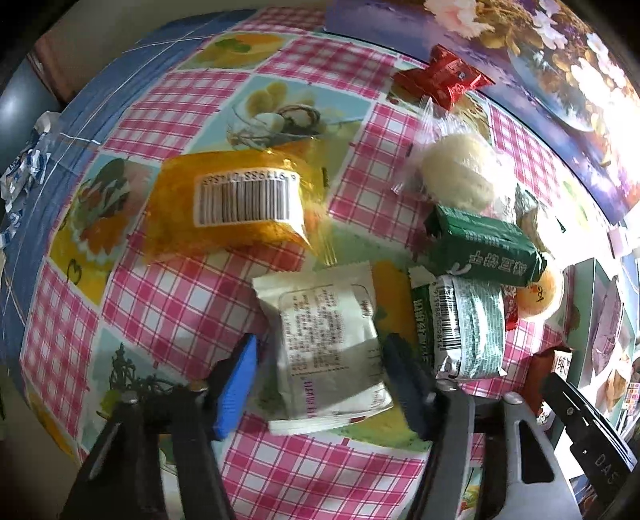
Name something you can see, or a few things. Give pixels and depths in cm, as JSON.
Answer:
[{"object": "white snack packet", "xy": [329, 352], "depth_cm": 11.3}, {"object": "yellow packet", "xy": [236, 204], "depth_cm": 9.9}]

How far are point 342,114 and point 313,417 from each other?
207 millimetres

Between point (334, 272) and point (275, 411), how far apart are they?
0.283 feet

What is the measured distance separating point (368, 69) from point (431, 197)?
0.563ft

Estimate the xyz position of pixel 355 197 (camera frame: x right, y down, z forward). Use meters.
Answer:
(0.023, -0.050, 0.151)

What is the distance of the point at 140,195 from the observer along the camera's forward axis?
5.64 inches

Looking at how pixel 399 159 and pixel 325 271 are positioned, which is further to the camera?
pixel 399 159

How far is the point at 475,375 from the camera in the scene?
4.14 inches

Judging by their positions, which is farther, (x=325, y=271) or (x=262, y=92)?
(x=262, y=92)

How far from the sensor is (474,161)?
0.396ft

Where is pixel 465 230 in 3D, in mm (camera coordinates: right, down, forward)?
(74, -22, 107)

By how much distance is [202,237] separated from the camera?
4.15 inches

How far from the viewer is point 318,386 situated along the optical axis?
10.9 cm

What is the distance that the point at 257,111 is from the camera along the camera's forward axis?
0.163 metres

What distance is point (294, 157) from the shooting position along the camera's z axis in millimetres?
109

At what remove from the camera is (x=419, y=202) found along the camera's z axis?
0.153m

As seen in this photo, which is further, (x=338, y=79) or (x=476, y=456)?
(x=338, y=79)

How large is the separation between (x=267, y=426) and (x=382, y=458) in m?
0.074
